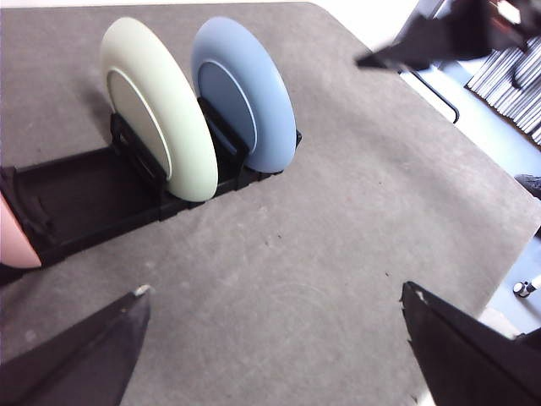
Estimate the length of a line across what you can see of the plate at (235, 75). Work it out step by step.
Real size ≈ 18.2 cm
Opposite edges: (201, 28), (291, 159)
Size in the image = sqrt((291 - 201)^2 + (159 - 28)^2) = 159 px
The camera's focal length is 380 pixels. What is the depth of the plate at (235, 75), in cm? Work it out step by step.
Distance from the camera = focal length * real size / size in the image = 380 * 18.2 / 159 = 43.5 cm
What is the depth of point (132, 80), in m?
0.35
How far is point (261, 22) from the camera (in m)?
0.87
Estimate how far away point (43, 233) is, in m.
0.37
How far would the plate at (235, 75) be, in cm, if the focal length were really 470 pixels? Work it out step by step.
Distance from the camera = focal length * real size / size in the image = 470 * 18.2 / 159 = 53.8 cm
